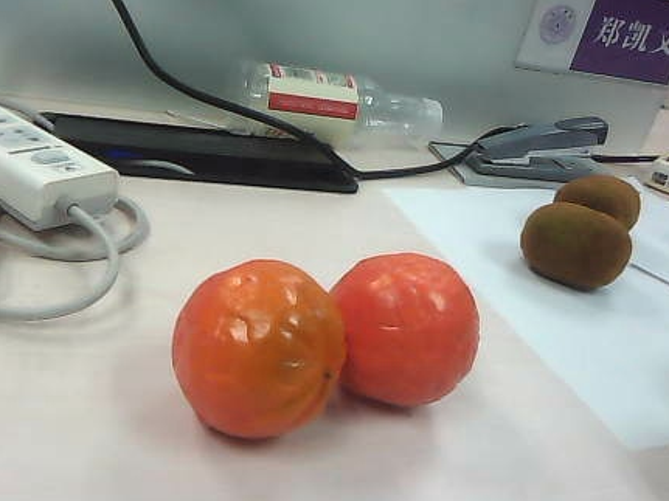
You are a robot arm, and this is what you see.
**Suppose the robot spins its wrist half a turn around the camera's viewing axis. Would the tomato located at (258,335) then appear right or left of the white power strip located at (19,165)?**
Left.

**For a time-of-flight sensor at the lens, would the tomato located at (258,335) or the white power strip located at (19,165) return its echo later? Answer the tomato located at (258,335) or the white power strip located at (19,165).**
The white power strip.

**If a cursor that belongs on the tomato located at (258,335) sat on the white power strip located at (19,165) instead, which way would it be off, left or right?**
Left.

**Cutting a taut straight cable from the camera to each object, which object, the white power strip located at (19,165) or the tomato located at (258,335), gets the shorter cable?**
The tomato.

